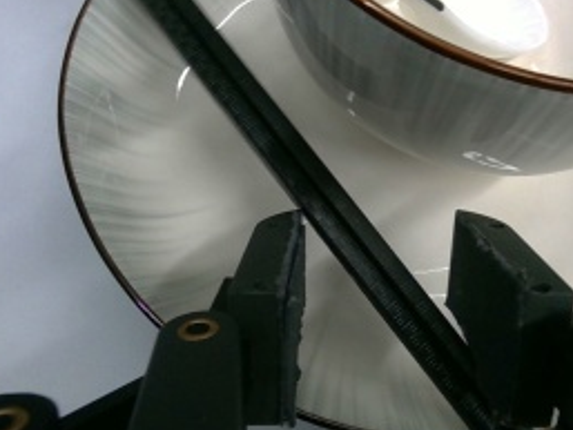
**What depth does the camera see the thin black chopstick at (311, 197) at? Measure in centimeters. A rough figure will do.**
Approx. 10 cm

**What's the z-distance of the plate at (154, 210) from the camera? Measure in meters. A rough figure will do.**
Approx. 0.13 m

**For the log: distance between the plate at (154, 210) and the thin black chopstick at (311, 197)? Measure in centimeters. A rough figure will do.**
Approx. 5 cm

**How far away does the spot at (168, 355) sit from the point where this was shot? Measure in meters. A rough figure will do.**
Approx. 0.06 m

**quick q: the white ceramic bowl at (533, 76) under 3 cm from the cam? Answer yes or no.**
No

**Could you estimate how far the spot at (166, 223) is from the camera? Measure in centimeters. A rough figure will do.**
Approx. 13 cm

